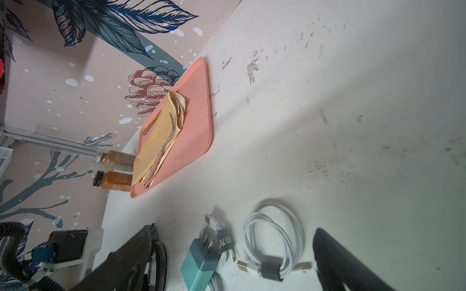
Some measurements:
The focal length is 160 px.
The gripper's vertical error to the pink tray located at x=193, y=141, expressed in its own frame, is 0.069 m down.
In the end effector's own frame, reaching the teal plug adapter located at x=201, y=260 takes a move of 0.040 m to the left, 0.131 m down and 0.062 m forward.
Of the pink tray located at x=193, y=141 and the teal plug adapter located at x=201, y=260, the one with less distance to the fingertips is the teal plug adapter.
